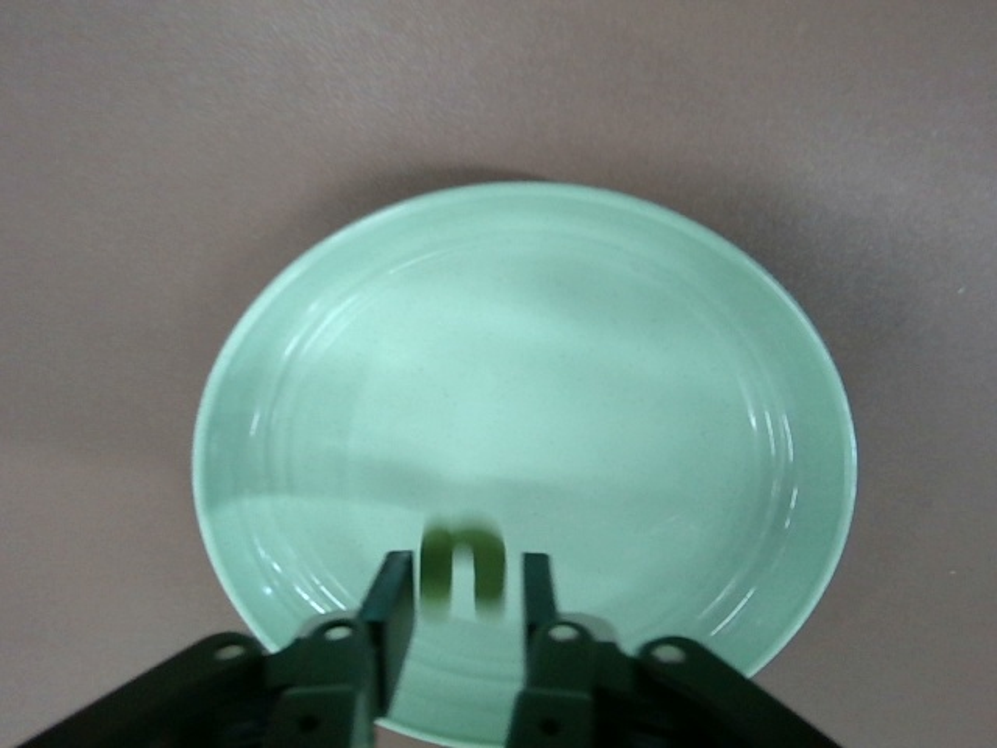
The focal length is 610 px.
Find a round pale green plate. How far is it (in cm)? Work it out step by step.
Position in the image: (555, 365)
Opposite edges: (204, 540), (832, 366)
Span in pixels = √((832 - 204)² + (540 - 366)²) = 652 px
Real span ≈ 19.0 cm
Depth = focal length · real span / span in pixels = 610 · 19.0 / 652 = 17.8 cm
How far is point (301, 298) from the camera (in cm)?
16.8
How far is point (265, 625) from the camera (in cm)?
20.0
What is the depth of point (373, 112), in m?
0.167
